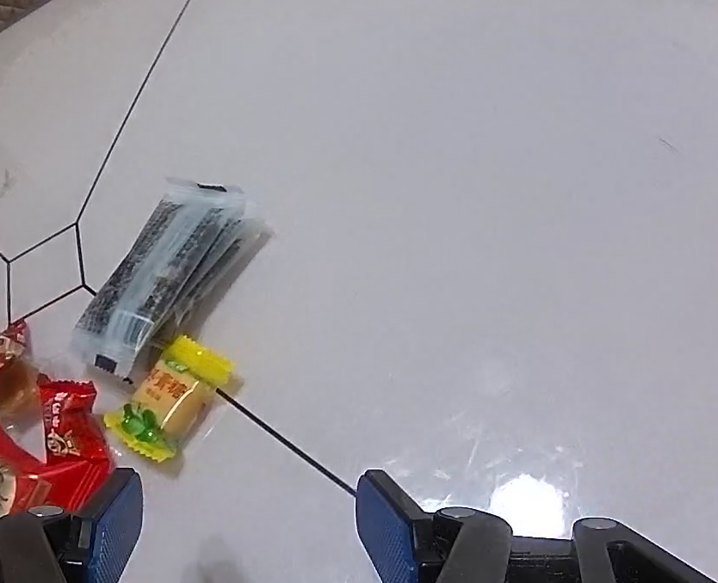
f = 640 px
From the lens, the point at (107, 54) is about three hundred ninety-eight millimetres away.
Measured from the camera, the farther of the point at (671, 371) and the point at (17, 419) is the point at (17, 419).
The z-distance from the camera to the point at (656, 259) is two hundred thirteen millimetres.
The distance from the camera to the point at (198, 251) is two hundred thirty-seven millimetres.
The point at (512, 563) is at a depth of eighty-nine millimetres.
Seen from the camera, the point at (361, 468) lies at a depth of one hundred ninety-eight millimetres.
